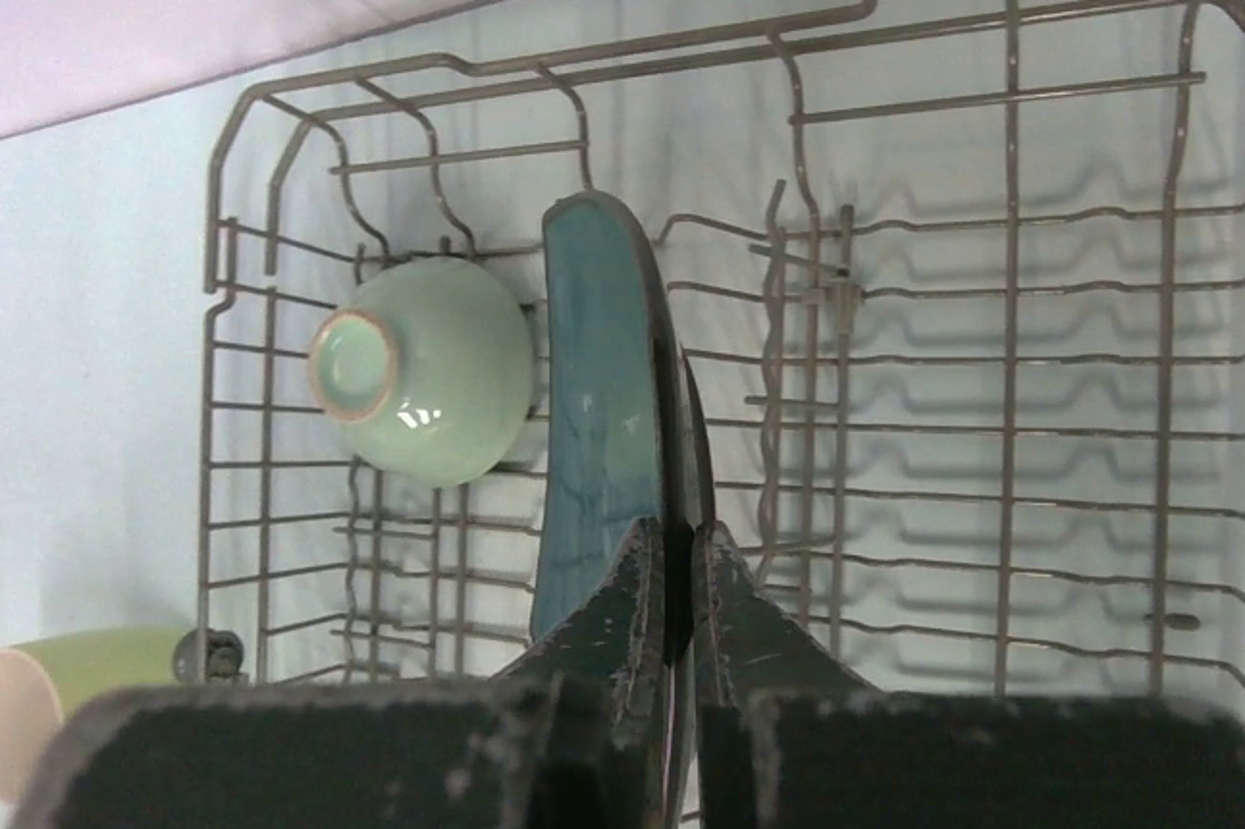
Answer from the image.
[request] Would the pale yellow-green mug have to move rightward in the picture to reach its centre?
[reply] yes
[request] Assuming grippers parked at each side edge of the image and the closer one picks things up, will the left gripper pick up the green bowl at x=428, y=369?
[reply] yes
[request] Which vertical edge of the frame is the closest one to the pale yellow-green mug, left or right?
[reply] left
